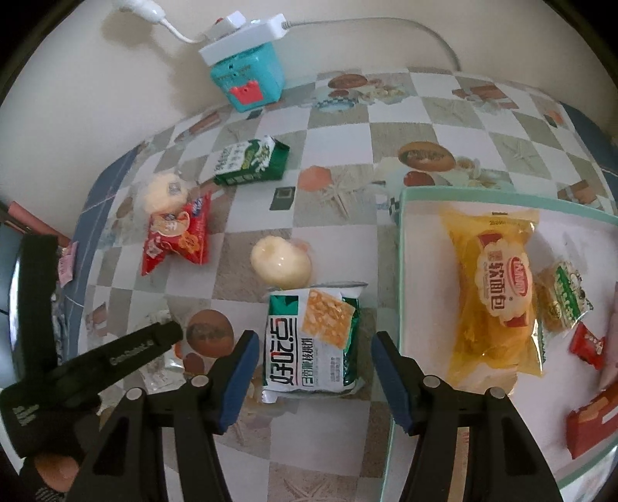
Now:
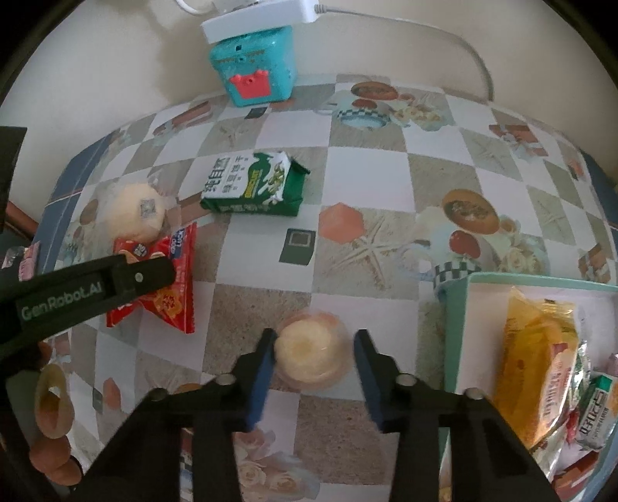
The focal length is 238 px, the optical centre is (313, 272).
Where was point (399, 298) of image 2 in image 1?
[359, 223]
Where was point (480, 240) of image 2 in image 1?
[435, 176]
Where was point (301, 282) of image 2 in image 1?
[284, 221]
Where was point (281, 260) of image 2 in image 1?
[270, 209]
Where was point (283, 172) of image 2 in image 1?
[268, 148]
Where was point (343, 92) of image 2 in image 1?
[322, 87]
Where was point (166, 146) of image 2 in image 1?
[186, 149]
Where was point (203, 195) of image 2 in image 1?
[215, 174]
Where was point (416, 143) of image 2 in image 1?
[378, 114]
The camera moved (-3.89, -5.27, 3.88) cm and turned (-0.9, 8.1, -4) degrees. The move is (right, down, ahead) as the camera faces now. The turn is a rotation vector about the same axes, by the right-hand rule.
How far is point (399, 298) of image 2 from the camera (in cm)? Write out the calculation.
Match in image 1: (359, 223)
Lens distortion: small
Corrected for the turn = (359, 223) rotated by (0.9, -8.1, 4) degrees = (328, 222)
Parallax in y = 222 - 298 = -76 px
Pixels from centre = 222 - 272 = -50 px
Depth = (focal length × move down - pixels from centre × move ahead) / parallax = (238 × (-5.27) - (-50) × 3.88) / (-76) = (-1254.26 - (-194)) / (-76) = -1060.26 / (-76) = 14.0 cm
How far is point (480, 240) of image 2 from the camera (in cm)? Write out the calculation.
Match in image 1: (435, 176)
Lens distortion: too large to triangulate
Depth ≈ 14.0 cm
